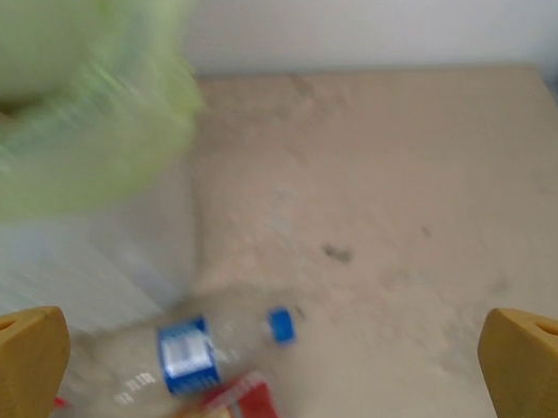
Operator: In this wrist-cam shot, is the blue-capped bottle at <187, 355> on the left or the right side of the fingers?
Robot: left
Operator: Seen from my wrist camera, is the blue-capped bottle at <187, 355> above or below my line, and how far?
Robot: down: 203 mm
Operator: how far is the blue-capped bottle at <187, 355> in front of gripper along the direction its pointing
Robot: 163 mm
